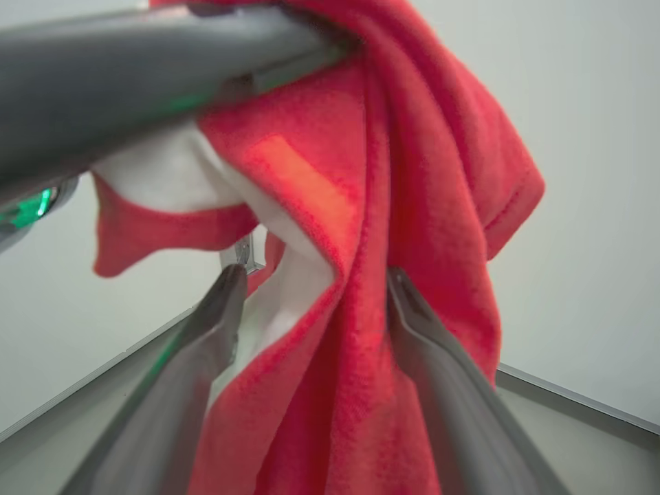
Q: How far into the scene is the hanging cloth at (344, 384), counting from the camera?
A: 9.6 centimetres
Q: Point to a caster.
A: not in this picture
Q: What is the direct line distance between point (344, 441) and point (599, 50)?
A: 56.6 centimetres
